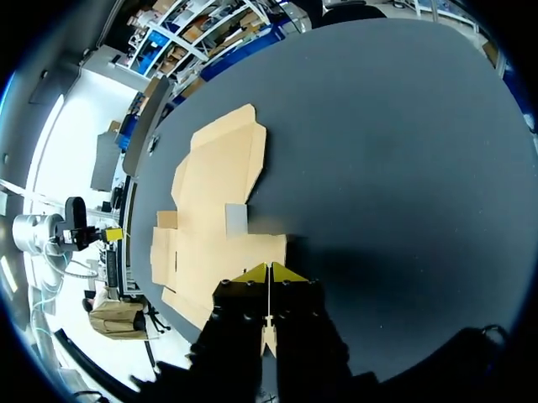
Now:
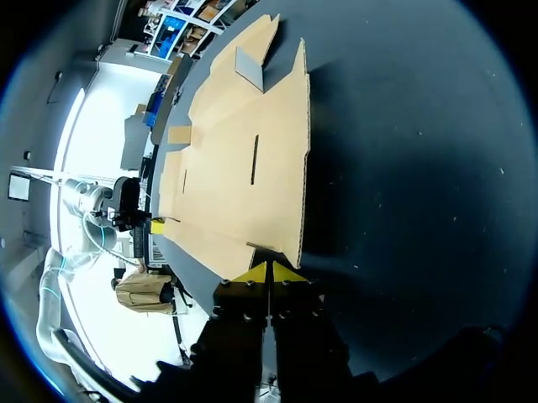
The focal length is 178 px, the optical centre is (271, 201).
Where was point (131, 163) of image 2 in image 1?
[101, 183]
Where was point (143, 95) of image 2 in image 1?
[117, 110]
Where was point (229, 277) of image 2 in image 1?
hidden
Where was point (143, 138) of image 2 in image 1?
[114, 158]
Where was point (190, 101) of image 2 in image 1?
[170, 167]
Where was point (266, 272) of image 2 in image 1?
on the gripper
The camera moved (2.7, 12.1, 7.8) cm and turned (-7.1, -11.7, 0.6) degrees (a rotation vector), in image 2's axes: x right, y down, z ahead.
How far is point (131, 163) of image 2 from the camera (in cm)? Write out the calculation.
Match in image 1: (101, 183)
Lens distortion: too large to triangulate
Estimated depth ≈ 219.1 cm
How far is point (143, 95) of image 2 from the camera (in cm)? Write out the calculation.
Match in image 1: (117, 110)
Lens distortion: too large to triangulate
Estimated depth ≈ 223.4 cm
